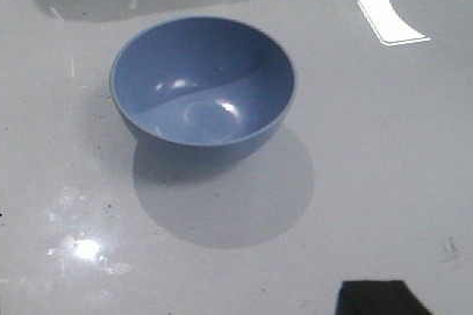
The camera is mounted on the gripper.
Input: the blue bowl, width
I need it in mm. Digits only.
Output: 131
